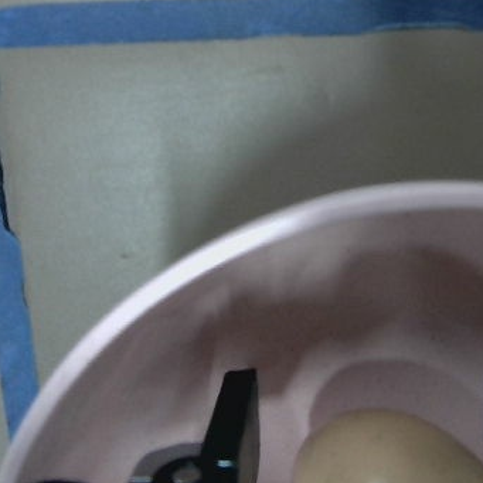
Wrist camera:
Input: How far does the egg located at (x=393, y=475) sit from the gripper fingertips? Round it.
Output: My estimate: 2 centimeters.
